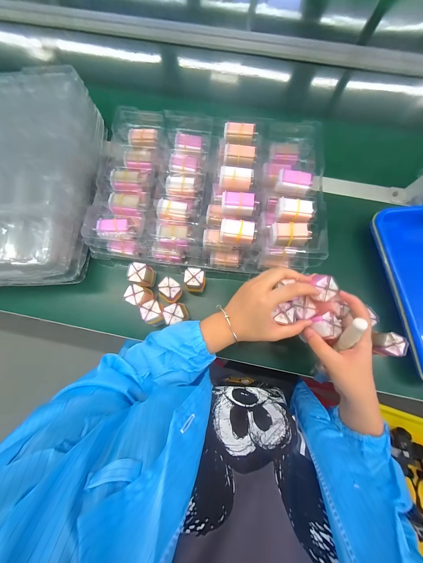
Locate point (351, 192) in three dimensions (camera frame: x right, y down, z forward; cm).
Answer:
(32.2, -20.4, 48.3)

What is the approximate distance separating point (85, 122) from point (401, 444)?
1.06m

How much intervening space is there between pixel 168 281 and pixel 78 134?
1.152 feet

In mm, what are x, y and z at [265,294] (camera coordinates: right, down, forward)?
(70, 16, 275)

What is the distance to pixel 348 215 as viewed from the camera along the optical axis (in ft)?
1.59

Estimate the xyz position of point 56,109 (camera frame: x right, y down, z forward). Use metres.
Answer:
(-0.304, -0.337, 0.412)

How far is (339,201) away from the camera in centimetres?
48.9

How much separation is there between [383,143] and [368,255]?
35.4 centimetres

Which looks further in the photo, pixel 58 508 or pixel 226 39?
pixel 226 39

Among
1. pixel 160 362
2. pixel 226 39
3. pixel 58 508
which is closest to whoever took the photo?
pixel 58 508

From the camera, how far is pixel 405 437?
561 mm

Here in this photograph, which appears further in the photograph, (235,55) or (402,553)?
(235,55)

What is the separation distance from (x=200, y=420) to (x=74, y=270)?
0.35 m

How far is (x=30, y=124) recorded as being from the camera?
1.330 feet

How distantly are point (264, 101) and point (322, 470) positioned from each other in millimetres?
2871

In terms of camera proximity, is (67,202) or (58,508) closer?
(58,508)

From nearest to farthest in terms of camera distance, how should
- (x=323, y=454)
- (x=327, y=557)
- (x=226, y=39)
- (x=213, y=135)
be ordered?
(x=327, y=557), (x=323, y=454), (x=213, y=135), (x=226, y=39)

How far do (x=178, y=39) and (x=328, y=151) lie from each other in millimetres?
1968

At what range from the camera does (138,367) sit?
0.29 meters

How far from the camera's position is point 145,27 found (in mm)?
1581

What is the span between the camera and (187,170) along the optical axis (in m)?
0.42

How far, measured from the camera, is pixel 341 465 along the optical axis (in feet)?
0.66

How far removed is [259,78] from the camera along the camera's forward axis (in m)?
1.95
